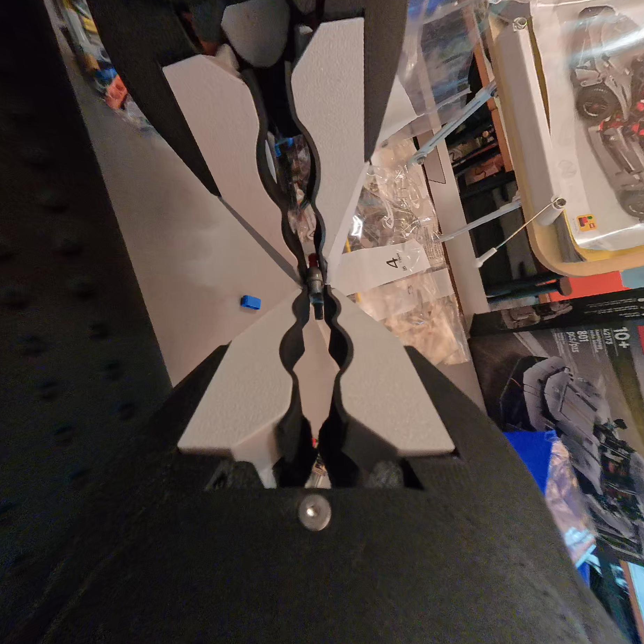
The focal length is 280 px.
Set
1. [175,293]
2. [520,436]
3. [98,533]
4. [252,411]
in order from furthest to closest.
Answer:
[520,436]
[175,293]
[252,411]
[98,533]

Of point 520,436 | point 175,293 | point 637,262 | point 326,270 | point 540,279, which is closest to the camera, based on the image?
point 326,270

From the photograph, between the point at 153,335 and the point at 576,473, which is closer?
the point at 153,335

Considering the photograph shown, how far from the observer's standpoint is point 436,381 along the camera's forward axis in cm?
8.2

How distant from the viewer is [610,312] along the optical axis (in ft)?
1.35

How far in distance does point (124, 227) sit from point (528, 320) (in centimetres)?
57.1

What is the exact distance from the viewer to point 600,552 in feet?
1.55

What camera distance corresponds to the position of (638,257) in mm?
293

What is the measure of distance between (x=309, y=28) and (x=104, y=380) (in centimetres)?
17.1

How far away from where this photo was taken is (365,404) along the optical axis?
7.5cm

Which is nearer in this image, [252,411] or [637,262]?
[252,411]

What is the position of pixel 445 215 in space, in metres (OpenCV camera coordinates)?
(0.244, -0.213, 0.559)

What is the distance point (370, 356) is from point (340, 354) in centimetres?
1.7

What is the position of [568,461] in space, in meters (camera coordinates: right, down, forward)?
(0.374, 0.212, 0.437)

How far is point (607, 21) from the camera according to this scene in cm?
28.0

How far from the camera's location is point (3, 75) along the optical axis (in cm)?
12.9

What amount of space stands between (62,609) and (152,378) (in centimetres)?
12.6

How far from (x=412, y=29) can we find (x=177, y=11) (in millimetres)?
184

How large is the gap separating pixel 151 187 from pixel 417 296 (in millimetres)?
320

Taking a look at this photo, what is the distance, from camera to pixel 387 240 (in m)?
0.33

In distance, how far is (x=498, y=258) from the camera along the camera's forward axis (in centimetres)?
123.5

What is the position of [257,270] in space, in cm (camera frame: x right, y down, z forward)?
(-5.6, -4.4, 23.6)

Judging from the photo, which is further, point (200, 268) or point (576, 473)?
point (576, 473)
